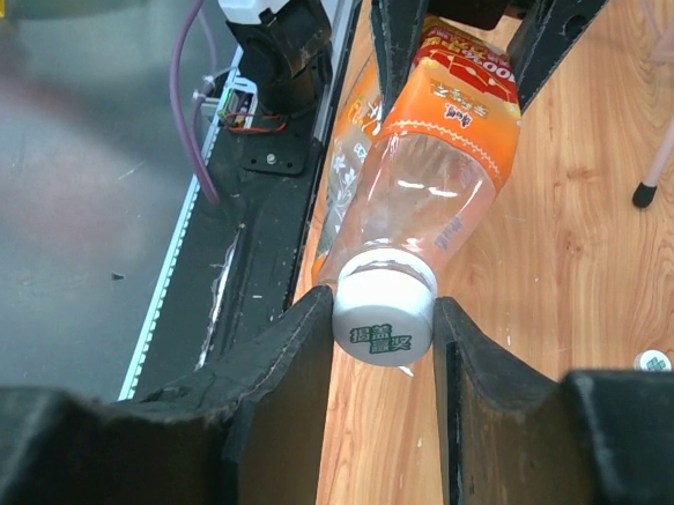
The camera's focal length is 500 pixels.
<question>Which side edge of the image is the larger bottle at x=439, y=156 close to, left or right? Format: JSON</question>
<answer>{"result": "right"}</answer>
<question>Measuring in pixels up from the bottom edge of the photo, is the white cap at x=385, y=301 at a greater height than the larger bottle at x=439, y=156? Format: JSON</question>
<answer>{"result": "no"}</answer>
